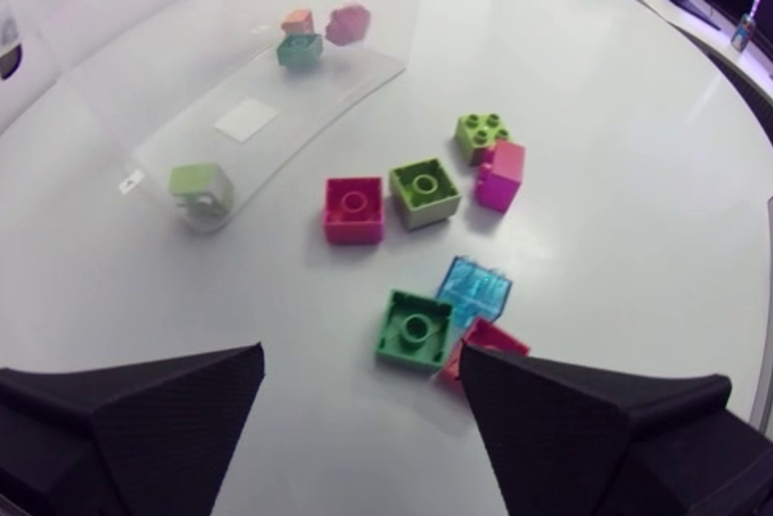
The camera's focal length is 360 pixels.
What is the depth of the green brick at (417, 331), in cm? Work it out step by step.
Actual span ~ 3.2 cm
Edges: (382, 323), (446, 338)
Span in the image = sqrt((446 - 382)**2 + (338 - 323)**2) = 66 px
Distance from the camera = focal length * actual span / span in the image = 360 * 3.2 / 66 = 17.5 cm
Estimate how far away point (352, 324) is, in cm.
18.6
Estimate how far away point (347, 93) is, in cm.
25.5
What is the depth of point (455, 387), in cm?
16.9
